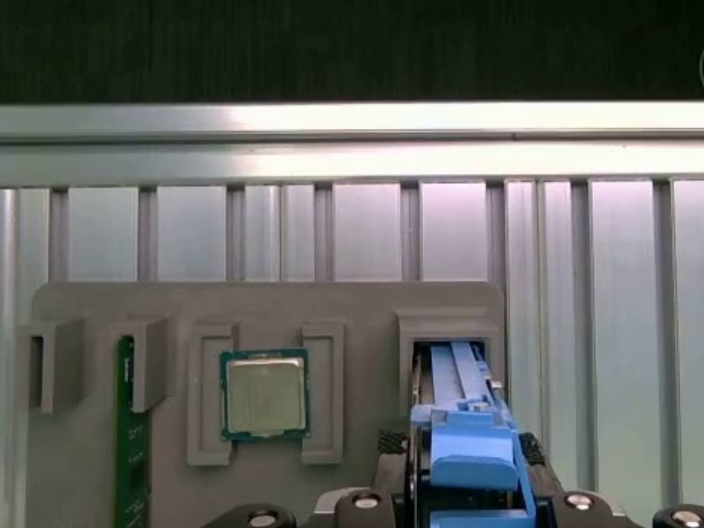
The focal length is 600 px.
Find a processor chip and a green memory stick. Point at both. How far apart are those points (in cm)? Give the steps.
Processor chip: pixel (264, 396), depth ≈ 24.7 cm
Green memory stick: pixel (133, 465), depth ≈ 24.2 cm
Gap across the image ≈ 5.9 cm
Depth gap = 24.7 − 24.2 = 0.5 cm
Total distance = √(gap across the image² + depth gap²) = √(5.9² + 0.5²) = 5.9 cm
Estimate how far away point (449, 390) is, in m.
0.181
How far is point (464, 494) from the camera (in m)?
0.124
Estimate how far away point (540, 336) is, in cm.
27.6
